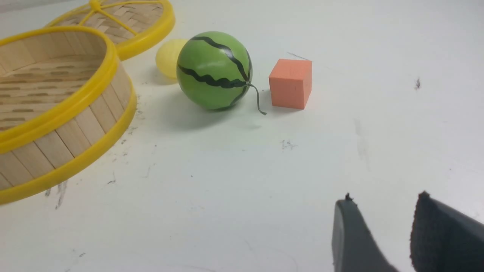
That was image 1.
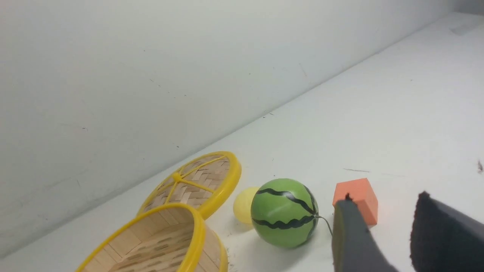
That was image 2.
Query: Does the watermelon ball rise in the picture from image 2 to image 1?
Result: yes
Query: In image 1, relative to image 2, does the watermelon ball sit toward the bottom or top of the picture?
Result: top
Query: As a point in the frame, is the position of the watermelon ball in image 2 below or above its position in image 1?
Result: below
